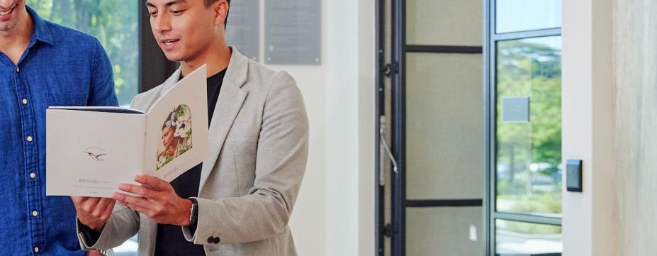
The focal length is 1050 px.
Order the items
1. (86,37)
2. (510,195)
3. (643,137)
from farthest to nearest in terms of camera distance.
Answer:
(510,195) > (643,137) > (86,37)

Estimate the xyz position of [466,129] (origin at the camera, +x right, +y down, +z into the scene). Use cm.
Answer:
(58, 1, 449)

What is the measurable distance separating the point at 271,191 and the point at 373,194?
2440 millimetres

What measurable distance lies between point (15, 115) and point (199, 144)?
0.56 meters

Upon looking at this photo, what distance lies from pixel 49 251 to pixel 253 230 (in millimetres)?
572

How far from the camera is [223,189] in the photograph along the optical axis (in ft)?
6.27

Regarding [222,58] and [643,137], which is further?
[643,137]

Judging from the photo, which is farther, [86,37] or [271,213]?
[86,37]

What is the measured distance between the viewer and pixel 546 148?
3.39 meters

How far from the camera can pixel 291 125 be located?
191 centimetres

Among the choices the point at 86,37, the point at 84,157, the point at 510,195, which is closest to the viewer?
the point at 84,157

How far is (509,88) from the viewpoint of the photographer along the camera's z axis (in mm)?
3528

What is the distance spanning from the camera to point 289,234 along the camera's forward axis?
80.3 inches

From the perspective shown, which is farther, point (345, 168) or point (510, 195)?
point (345, 168)

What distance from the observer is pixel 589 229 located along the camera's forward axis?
300cm

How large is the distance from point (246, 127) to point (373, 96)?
2.43 metres

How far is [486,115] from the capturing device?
12.0ft

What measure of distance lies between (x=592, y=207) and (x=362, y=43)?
1.51m

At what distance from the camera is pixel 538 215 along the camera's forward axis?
3.44 metres

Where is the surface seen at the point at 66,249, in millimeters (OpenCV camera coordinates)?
(-555, 257, 2192)

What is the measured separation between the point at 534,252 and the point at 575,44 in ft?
2.48

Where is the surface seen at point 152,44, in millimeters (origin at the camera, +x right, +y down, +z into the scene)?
(-732, -349, 4346)

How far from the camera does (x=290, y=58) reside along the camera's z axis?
4.34 meters
